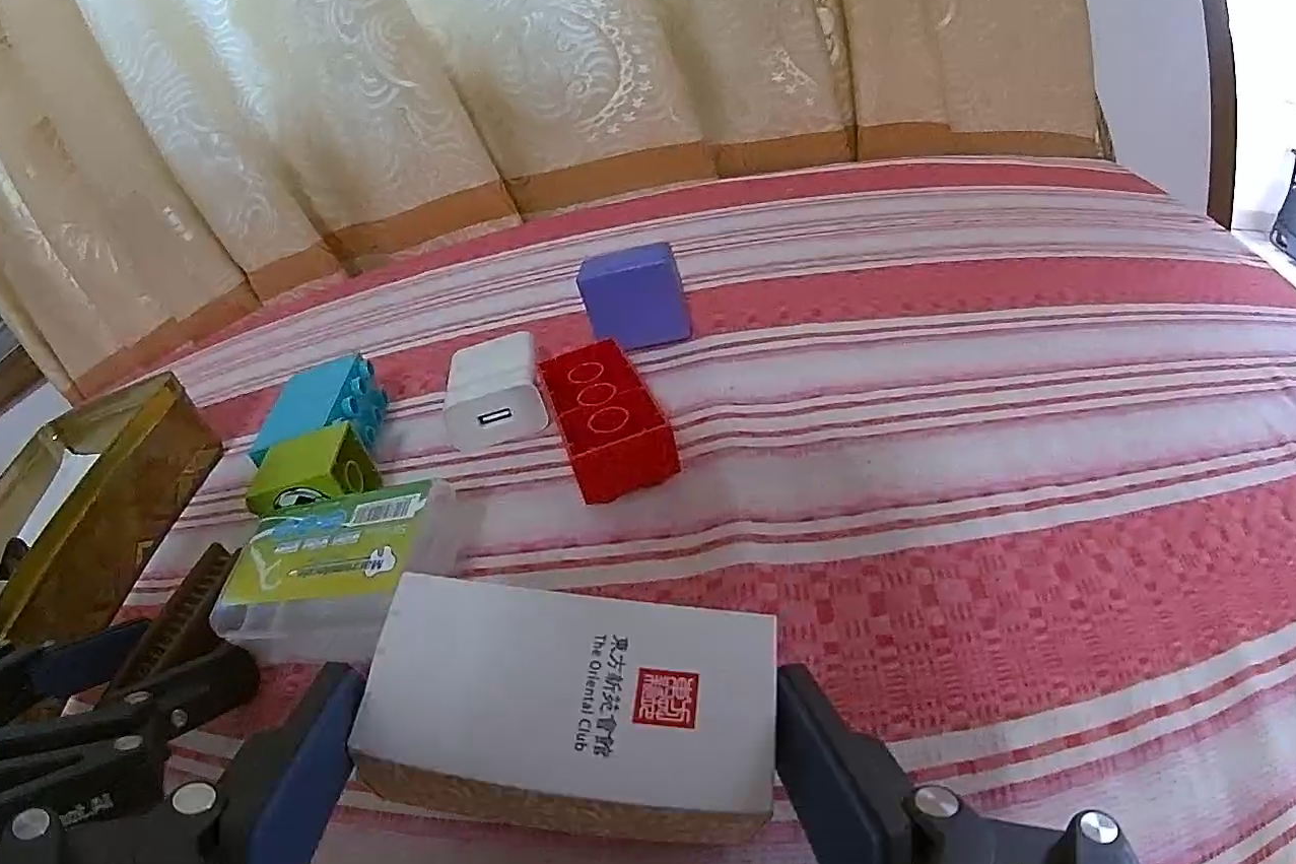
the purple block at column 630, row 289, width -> About 39 mm.
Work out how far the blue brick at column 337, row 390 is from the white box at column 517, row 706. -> About 185 mm.
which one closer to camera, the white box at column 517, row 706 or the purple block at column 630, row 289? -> The white box.
